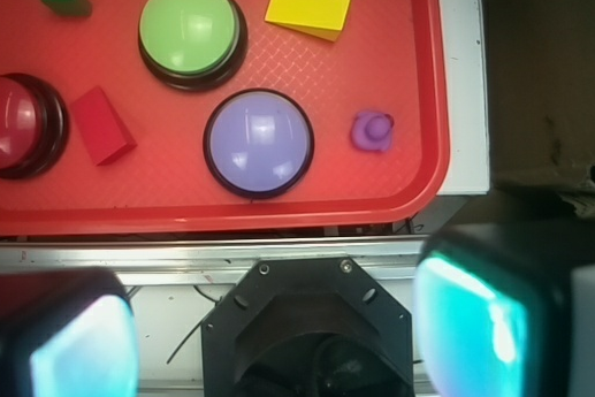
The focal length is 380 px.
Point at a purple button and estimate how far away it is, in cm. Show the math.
Pixel: (258, 137)
Edges: (204, 143), (312, 143)
Size in pixels = 312 - 204 = 108 px
Actual size ≈ 7.8 cm
Depth = focal length * actual size / size in pixels = 380 * 7.8 / 108 = 27.4 cm
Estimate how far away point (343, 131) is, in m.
0.297
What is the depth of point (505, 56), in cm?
29.9
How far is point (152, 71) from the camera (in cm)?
28.4
